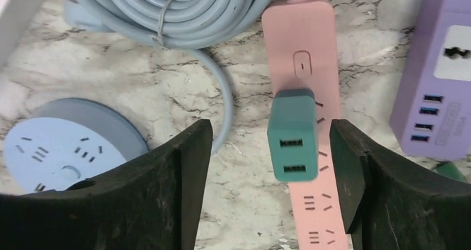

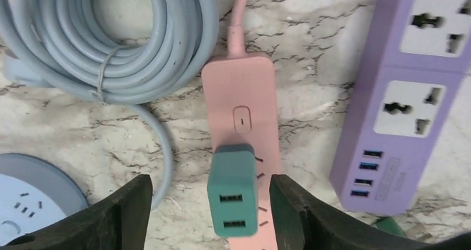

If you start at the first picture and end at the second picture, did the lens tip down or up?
up
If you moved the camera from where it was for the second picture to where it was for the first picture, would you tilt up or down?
down
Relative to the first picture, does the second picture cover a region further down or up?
up
